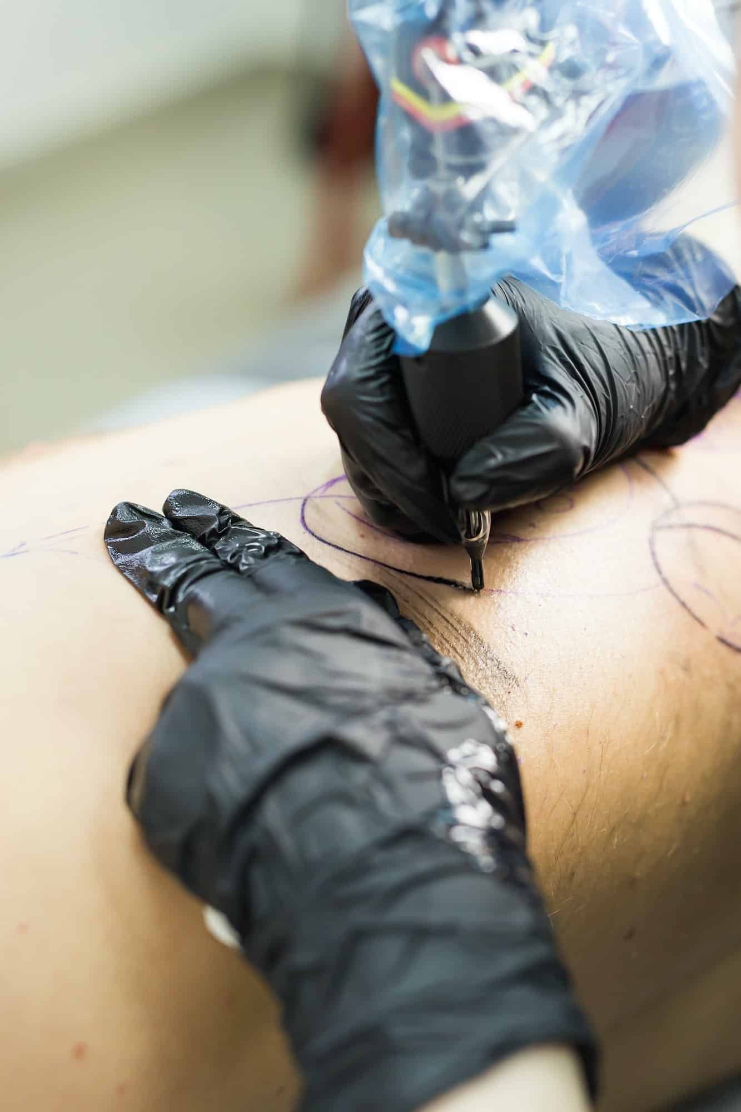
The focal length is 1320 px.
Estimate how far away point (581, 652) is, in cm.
40.4
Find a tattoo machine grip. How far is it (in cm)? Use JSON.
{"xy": [466, 397], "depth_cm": 34.8}
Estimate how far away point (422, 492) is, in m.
0.376
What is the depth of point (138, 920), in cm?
34.1
